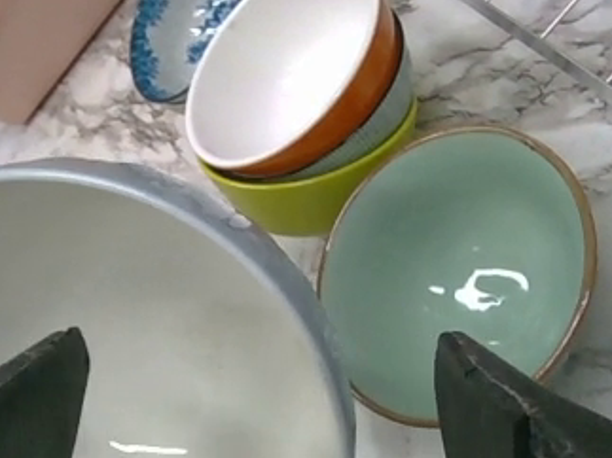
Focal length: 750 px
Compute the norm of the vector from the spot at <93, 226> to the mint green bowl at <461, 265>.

22.1 cm.

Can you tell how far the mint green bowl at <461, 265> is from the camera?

34.4 cm.

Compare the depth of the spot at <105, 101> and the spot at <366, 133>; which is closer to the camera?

The spot at <366, 133>.

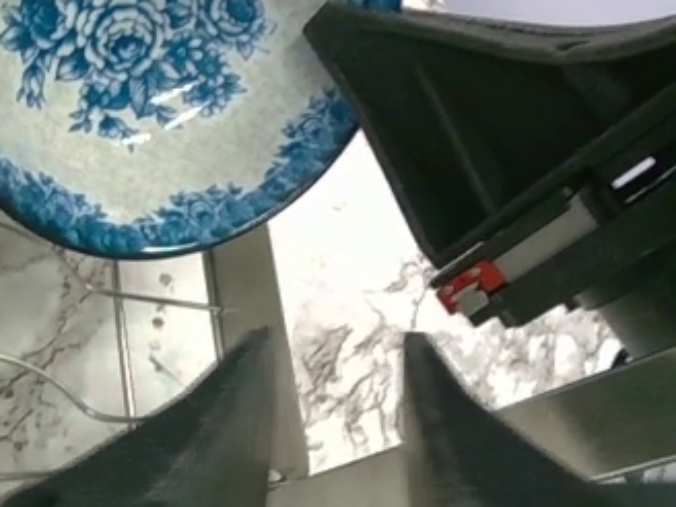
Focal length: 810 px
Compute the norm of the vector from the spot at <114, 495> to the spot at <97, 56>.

17.1 cm.

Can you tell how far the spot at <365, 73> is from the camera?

22.2 cm.

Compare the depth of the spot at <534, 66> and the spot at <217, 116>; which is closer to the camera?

The spot at <534, 66>.

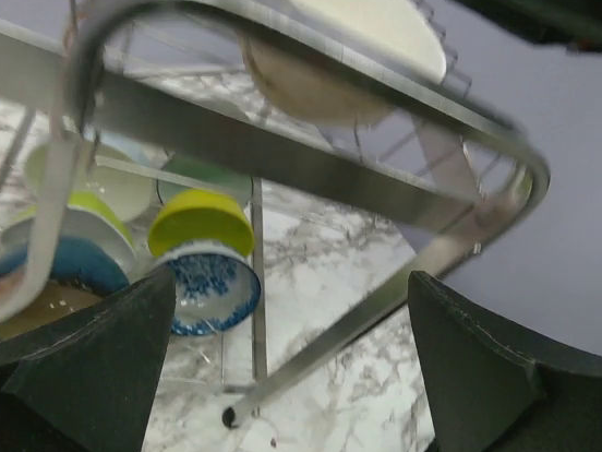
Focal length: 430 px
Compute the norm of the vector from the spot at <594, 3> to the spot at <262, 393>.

39.0 cm.

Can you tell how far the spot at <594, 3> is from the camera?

21.6 cm.

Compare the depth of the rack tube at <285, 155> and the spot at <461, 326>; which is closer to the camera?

The spot at <461, 326>.

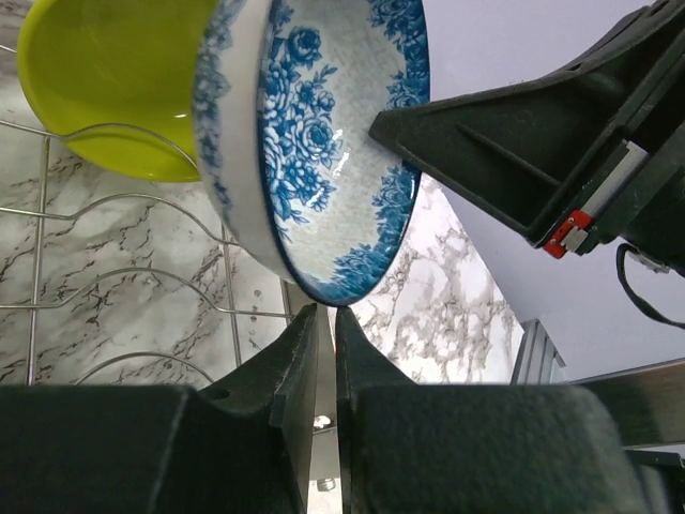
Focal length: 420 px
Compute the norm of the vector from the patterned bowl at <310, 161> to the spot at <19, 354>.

15.1 cm.

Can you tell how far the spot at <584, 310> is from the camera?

59.8 cm.

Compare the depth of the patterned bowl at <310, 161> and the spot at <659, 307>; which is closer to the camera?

The patterned bowl at <310, 161>.

